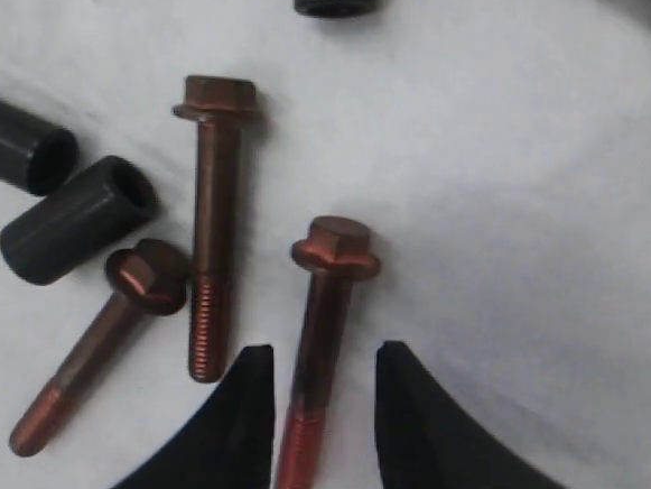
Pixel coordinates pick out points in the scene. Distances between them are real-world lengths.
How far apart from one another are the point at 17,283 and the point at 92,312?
22 mm

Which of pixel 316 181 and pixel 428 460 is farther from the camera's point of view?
pixel 316 181

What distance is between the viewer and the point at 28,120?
0.125m

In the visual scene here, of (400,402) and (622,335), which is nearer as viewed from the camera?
(400,402)

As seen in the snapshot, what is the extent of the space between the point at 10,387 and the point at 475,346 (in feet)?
0.410

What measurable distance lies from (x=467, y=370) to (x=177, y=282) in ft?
0.238

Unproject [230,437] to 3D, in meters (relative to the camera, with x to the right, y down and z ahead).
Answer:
(-0.014, 0.028, 0.082)

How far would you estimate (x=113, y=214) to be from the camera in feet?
0.399

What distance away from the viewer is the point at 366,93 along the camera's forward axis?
0.406 ft

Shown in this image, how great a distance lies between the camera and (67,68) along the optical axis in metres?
0.132

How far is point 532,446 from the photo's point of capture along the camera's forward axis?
0.137 meters

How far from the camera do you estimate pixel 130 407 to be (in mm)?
150

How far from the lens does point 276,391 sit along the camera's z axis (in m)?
0.143

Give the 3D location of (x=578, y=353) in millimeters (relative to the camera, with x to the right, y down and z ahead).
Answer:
(59, 25, 131)

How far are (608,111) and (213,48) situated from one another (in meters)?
0.089

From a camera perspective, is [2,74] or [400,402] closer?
[400,402]

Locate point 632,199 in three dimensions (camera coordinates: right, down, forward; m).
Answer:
(0.067, -0.010, 0.121)

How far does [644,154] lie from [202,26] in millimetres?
103

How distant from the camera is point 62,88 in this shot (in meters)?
0.133

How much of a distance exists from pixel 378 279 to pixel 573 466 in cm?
6.5

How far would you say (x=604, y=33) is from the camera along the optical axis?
115mm
